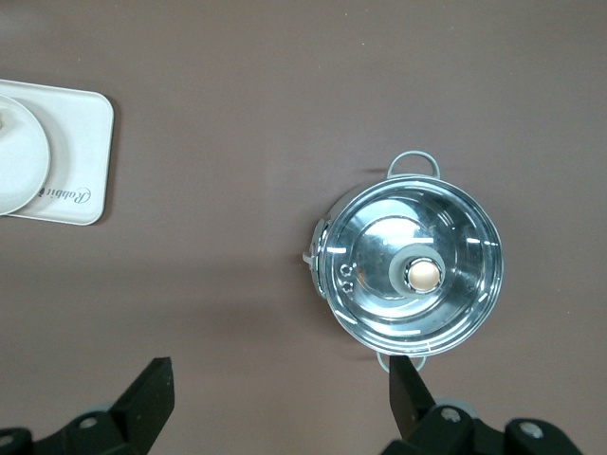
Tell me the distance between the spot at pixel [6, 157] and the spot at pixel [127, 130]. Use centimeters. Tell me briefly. My estimate is 20.6 cm.
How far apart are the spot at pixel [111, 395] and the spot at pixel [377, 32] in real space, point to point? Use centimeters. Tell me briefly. 76.3 cm
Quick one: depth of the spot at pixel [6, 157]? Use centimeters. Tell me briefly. The spot at pixel [6, 157] sits about 60.5 cm away.
